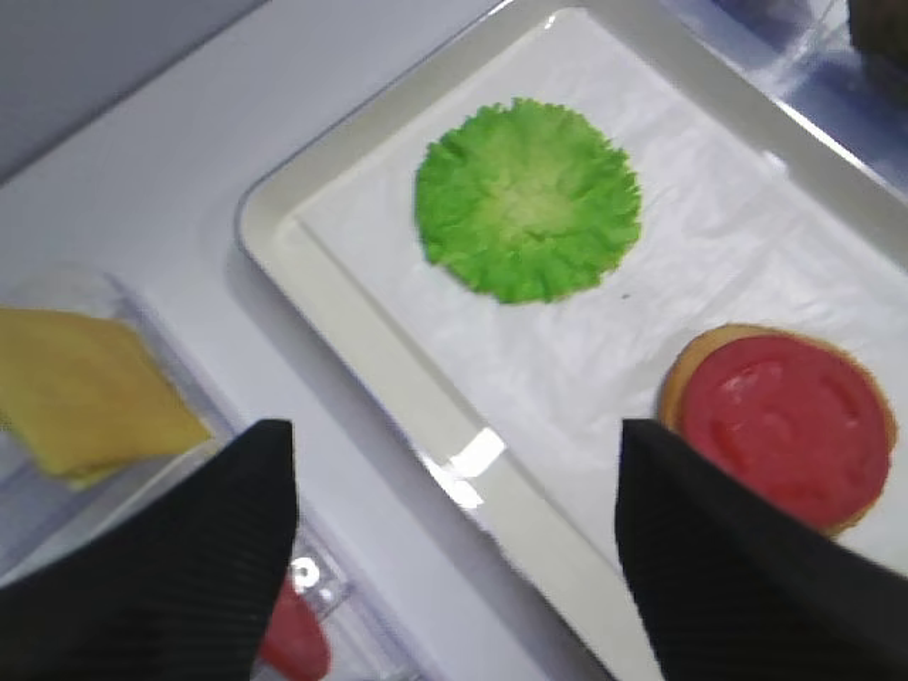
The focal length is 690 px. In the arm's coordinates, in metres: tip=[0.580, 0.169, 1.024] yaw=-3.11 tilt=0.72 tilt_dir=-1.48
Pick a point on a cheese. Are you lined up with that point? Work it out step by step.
Cheese: pixel (85, 392)
Where the gripper would land if lowered vertically: (481, 521)
Gap right in the picture ≈ -0.155 m
Gap up in the picture ≈ 0.050 m
Picture right, in the arm's axes = (cos(yaw), sin(yaw)) = (cos(-3.11), sin(-3.11)) = (-1.000, -0.032)
Picture up, in the arm's axes = (-sin(yaw), cos(yaw)) = (0.032, -1.000)
Move = gap right × picture right + gap up × picture up = -0.155 × (-1.000, -0.032) + 0.050 × (0.032, -1.000) = (0.157, -0.045) m
Target = tip + move = (0.580, 0.169) + (0.157, -0.045) = (0.737, 0.124) m
Distance to move = √(0.157² + (-0.045)²) = 0.163 m
Lined up (within 0.02 m)? 0.163 ≥ 0.02, so no
